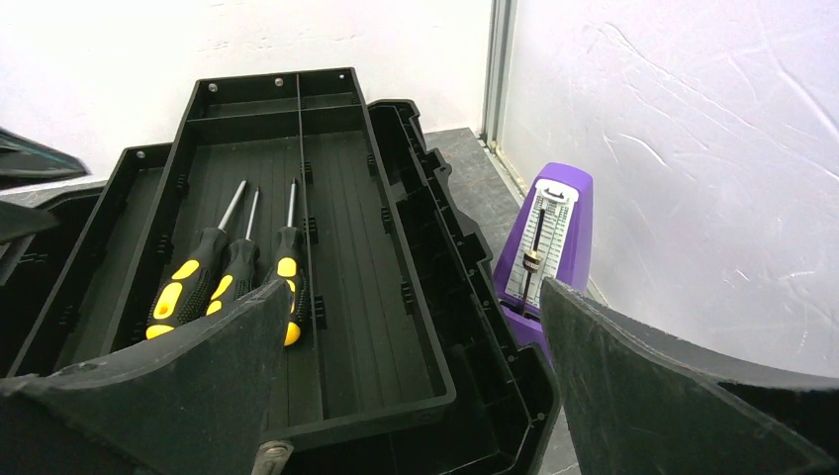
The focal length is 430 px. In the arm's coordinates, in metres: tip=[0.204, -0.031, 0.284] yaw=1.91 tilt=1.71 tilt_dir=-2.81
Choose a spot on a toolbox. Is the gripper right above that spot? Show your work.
Toolbox: pixel (409, 373)
Spot straight below the gripper: (422, 403)
Gap right in the image ≈ -0.007 m
Gap up in the image ≈ 0.017 m
Image right, in the arm's axes = (cos(yaw), sin(yaw)) = (cos(1.91), sin(1.91)) = (-0.333, 0.943)
Image up, in the arm's axes = (-sin(yaw), cos(yaw)) = (-0.943, -0.333)
Move = gap right × image right + gap up × image up = -0.007 × (-0.333, 0.943) + 0.017 × (-0.943, -0.333) = (-0.014, -0.012) m
Target = tip + move = (0.204, -0.031) + (-0.014, -0.012) = (0.190, -0.043) m
Length of the move = √((-0.014)² + (-0.012)²) = 0.018 m
Lined up (within 0.02 m)? 0.018 < 0.02, so yes
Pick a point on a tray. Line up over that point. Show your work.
Tray: pixel (74, 327)
Spot straight below the gripper: (422, 403)
Gap right in the image ≈ -0.247 m
Gap up in the image ≈ 0.081 m
Image right, in the arm's axes = (cos(yaw), sin(yaw)) = (cos(1.91), sin(1.91)) = (-0.333, 0.943)
Image up, in the arm's axes = (-sin(yaw), cos(yaw)) = (-0.943, -0.333)
Move = gap right × image right + gap up × image up = -0.247 × (-0.333, 0.943) + 0.081 × (-0.943, -0.333) = (0.006, -0.260) m
Target = tip + move = (0.204, -0.031) + (0.006, -0.260) = (0.210, -0.291) m
Length of the move = √(0.006² + (-0.260)²) = 0.260 m
Lined up before moving (within 0.02 m)? 0.260 ≥ 0.02, so no
